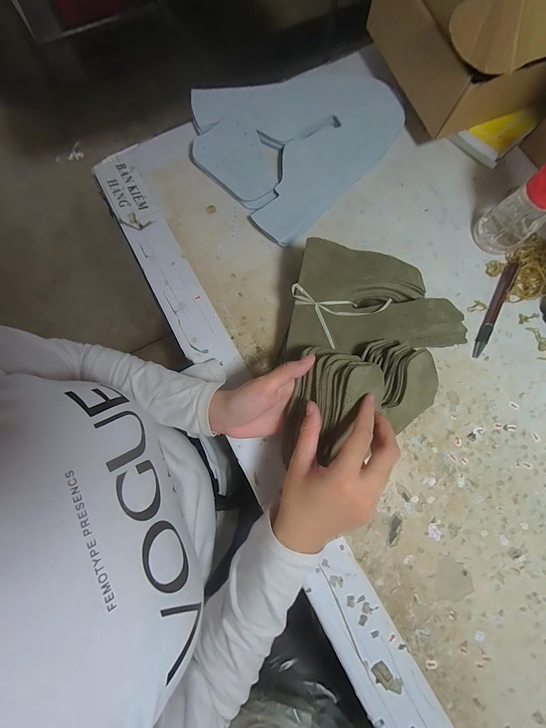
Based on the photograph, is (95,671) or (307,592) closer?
(95,671)

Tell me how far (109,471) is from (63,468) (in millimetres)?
29

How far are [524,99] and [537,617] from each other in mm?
610

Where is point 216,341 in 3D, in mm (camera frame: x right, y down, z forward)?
(-69, -28, 355)

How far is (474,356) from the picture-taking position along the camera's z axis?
35.7 centimetres

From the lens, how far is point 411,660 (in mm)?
291

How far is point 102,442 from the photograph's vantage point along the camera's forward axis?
20.4cm

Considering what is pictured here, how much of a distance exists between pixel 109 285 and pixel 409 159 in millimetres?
1406

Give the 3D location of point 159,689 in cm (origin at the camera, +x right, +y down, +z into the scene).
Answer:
(-6.8, 19.4, 17.3)

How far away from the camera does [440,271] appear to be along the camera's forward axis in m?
0.38

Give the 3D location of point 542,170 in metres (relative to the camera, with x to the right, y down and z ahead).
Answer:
(0.273, -0.197, 0.296)

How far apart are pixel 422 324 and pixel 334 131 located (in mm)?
304

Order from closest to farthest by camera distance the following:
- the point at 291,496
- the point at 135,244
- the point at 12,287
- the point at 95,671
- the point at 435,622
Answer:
the point at 95,671
the point at 291,496
the point at 435,622
the point at 135,244
the point at 12,287

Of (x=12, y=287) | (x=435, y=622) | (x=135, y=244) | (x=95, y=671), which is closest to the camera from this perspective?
(x=95, y=671)

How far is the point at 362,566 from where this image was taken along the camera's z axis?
0.31 meters

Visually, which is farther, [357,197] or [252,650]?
[357,197]

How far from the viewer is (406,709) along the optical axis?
282 mm

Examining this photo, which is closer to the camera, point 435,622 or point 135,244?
point 435,622

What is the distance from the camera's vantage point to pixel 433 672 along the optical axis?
28.9 centimetres

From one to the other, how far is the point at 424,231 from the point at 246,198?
9.56 inches

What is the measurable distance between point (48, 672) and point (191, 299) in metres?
0.33

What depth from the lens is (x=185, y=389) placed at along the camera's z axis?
12.06 inches

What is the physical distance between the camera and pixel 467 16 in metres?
0.28
